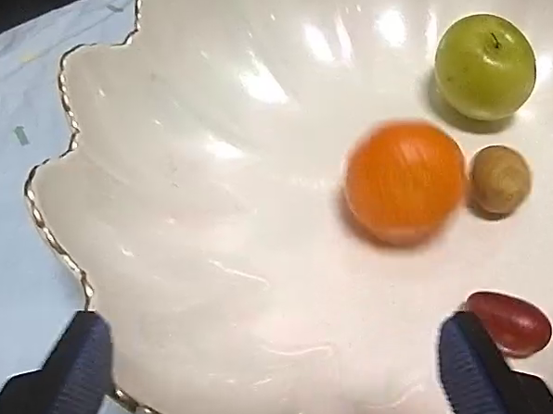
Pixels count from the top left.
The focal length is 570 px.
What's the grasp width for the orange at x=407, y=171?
48mm

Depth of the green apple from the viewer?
228mm

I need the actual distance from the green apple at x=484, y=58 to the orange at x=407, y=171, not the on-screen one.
68mm

